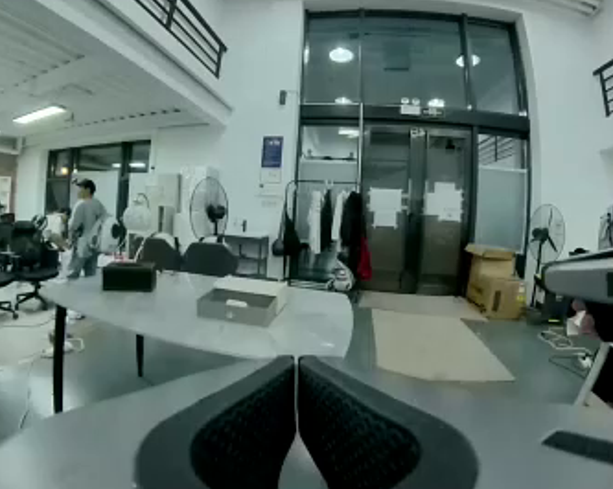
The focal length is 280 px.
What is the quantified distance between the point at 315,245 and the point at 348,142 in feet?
5.15

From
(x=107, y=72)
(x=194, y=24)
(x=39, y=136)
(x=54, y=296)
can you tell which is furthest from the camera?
(x=39, y=136)

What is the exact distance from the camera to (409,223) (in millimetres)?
3773

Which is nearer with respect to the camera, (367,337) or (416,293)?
(367,337)

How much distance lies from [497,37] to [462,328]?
450.8 centimetres

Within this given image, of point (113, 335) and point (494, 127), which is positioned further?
point (494, 127)

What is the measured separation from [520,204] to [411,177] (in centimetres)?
172.1

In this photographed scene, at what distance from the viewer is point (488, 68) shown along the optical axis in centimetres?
346.0

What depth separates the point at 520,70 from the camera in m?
3.31

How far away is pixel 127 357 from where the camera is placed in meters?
1.69

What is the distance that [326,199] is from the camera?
3498 millimetres

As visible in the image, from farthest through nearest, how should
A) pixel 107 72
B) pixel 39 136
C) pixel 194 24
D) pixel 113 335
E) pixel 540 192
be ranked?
pixel 39 136
pixel 540 192
pixel 194 24
pixel 107 72
pixel 113 335

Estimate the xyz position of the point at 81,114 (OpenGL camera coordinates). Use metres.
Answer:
(-3.650, 2.080, -3.438)

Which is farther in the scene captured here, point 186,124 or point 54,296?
point 186,124

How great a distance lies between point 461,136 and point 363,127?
4.661 feet

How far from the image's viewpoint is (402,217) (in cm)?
378.0

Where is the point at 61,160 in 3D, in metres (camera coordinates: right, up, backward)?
(-4.815, 1.590, -4.182)

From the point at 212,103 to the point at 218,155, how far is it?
30.26 inches

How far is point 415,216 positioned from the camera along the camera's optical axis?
147.83 inches

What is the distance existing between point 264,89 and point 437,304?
3.79 metres

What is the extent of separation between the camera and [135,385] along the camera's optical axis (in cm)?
141.8

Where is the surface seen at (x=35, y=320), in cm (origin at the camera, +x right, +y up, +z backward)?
(-258.0, -79.6, -197.0)

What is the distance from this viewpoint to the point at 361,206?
3.45m
